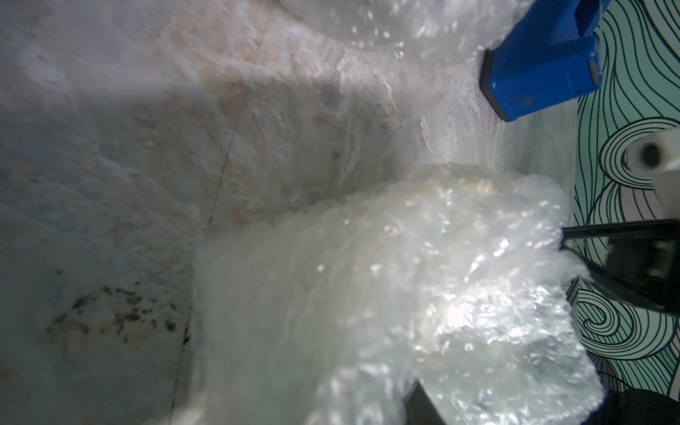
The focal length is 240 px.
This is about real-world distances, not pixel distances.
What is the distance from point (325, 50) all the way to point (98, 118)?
9.2 centimetres

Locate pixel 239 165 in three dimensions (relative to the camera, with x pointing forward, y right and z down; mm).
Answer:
(96, -39, -19)

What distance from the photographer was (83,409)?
74 millimetres

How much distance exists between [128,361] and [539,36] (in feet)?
1.00

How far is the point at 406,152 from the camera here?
0.509 feet

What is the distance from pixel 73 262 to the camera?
2.80 inches

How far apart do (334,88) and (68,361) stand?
13.8 centimetres

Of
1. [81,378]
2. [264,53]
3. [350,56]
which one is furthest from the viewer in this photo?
[350,56]

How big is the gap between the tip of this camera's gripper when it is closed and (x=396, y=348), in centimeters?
4.0

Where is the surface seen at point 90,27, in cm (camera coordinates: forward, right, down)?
(7.0, -7.2, -5.2)

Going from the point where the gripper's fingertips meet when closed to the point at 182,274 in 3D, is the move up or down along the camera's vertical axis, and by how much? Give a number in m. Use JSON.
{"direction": "up", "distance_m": 0.030}

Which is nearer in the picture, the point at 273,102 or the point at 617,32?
the point at 273,102

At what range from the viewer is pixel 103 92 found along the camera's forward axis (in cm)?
7.2

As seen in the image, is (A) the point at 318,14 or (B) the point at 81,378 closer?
(B) the point at 81,378

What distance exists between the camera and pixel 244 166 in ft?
0.32

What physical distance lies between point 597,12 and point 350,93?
0.784 feet

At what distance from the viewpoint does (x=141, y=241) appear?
0.08 meters

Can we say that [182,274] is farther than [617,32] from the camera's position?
No

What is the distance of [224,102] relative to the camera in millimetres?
91

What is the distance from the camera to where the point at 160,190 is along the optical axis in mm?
82

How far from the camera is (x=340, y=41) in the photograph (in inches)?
4.67

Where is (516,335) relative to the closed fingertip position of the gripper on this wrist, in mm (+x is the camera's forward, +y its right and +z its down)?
(5, 76, -3)

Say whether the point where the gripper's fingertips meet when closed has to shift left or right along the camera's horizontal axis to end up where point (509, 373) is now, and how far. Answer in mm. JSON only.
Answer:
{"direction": "right", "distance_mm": 71}

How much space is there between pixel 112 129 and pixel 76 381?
7.4cm

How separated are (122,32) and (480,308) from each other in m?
0.15

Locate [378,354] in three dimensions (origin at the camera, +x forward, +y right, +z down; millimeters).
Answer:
(60, 11, 33)

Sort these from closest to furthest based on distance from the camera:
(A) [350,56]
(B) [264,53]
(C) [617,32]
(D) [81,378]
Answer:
(D) [81,378] → (B) [264,53] → (A) [350,56] → (C) [617,32]
